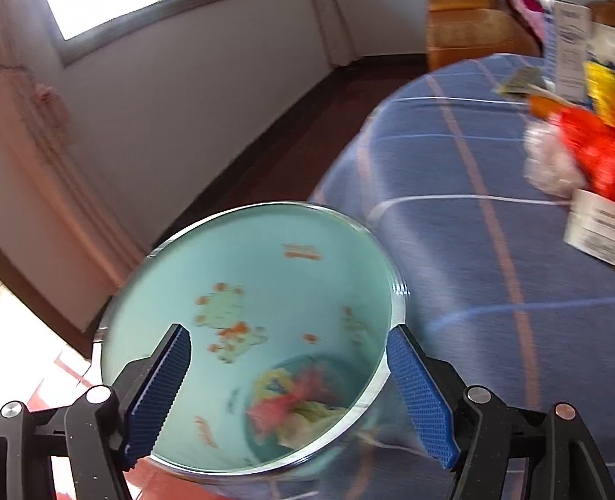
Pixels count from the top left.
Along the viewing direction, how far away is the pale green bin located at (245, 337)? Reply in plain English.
The pale green bin located at (245, 337) lies at roughly 36.5 centimeters from the camera.
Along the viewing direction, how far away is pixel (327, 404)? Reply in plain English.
Pixel (327, 404) lies at roughly 33.5 centimeters from the camera.
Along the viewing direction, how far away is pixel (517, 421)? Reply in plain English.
Pixel (517, 421) lies at roughly 6.4 centimeters from the camera.
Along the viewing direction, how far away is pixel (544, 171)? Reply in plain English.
Pixel (544, 171) lies at roughly 18.1 centimeters from the camera.
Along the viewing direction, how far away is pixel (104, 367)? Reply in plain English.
Pixel (104, 367) lies at roughly 19.2 centimeters from the camera.
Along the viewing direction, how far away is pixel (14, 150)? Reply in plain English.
Pixel (14, 150) lies at roughly 59.7 centimeters from the camera.
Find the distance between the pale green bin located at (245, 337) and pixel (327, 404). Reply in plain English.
The direct distance between the pale green bin located at (245, 337) and pixel (327, 404) works out to 12.1 centimeters.
